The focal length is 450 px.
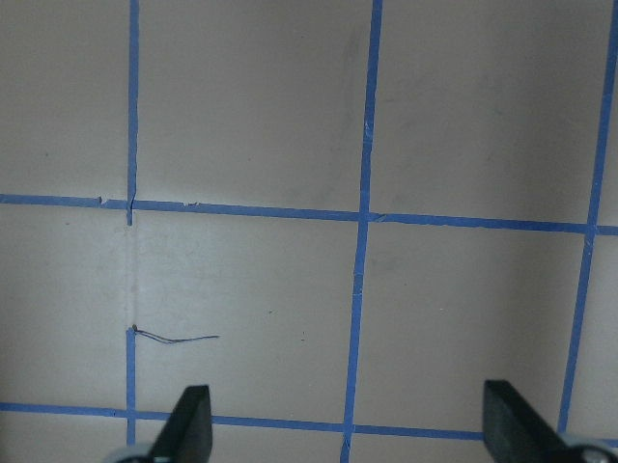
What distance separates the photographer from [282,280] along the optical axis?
48.5cm

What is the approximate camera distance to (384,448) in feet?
1.665

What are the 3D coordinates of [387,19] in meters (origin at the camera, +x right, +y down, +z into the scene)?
(0.076, -0.211, 0.447)

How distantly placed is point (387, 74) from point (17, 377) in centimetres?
52.6

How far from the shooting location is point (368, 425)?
1.656 feet

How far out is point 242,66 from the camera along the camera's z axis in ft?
1.498

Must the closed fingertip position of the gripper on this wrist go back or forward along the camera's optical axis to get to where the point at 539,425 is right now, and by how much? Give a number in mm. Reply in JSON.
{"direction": "back", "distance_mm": 45}

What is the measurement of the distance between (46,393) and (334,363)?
329 millimetres

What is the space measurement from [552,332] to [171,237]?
424mm

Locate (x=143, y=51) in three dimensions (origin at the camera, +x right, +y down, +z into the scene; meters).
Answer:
(-0.171, -0.184, 0.457)

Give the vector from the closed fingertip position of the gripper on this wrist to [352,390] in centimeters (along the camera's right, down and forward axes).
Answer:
(3.5, 11.9, 33.9)

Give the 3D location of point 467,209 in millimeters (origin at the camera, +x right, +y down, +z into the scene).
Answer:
(164, -23, 470)

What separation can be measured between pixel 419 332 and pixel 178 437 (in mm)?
408

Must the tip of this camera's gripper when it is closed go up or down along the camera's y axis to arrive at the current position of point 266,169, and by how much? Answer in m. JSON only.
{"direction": "up", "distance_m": 0.123}

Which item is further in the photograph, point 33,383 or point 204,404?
point 33,383

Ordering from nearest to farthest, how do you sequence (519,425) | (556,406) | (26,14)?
(519,425)
(26,14)
(556,406)

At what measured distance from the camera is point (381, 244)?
0.477 meters

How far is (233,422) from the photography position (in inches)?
20.03

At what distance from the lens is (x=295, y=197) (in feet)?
1.552

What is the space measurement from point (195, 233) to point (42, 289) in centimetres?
18.3

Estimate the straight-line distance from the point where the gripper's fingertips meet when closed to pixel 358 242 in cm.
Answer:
32.3

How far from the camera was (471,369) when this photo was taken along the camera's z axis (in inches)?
19.41

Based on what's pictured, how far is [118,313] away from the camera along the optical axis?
49.5cm

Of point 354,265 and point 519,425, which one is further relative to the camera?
point 354,265

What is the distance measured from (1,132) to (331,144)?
0.349 m

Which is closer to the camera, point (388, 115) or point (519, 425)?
point (519, 425)

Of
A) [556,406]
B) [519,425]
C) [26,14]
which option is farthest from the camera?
[556,406]
